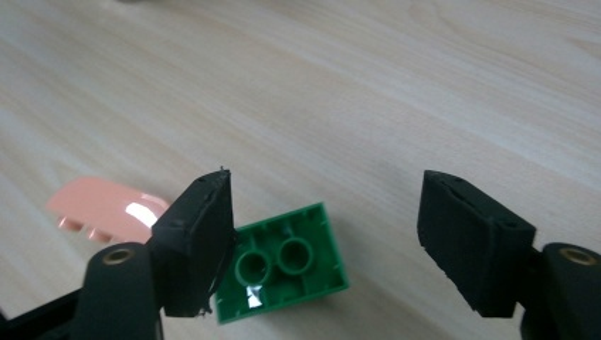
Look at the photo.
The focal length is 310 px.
I need the actual distance from the surface at column 421, row 77 to the salmon-orange brick at pixel column 107, row 208, not the on-screen one. No need to be exact. Write numbers in words.
Answer:
Sixteen centimetres
Please report the distance between the lens and the salmon-orange brick at pixel column 107, row 208. No need to be exact. Write numbers in words.
Answer:
Twelve centimetres
how far between the surface at column 153, row 104 and the green brick at pixel column 284, row 261
No need to be exact. Write numbers in words.
Answer:
Twelve centimetres
Please tell me the depth of the green brick at pixel column 284, row 261 as seen from the camera. No need to be exact. Write numbers in words.
Answer:
Eleven centimetres
If I'm looking through this camera, how far away is the surface at column 421, row 77? No need to be exact. Write numbers in words.
Answer:
Sixteen centimetres
How far apart, point to point, are the surface at column 166, row 230 and the surface at column 207, row 145? No need to be exact. Write numbers in words.
Answer:
Ten centimetres
Compute the depth of the surface at column 586, row 81 in camera coordinates. No need to be exact. Write numbers in words.
Answer:
Fourteen centimetres
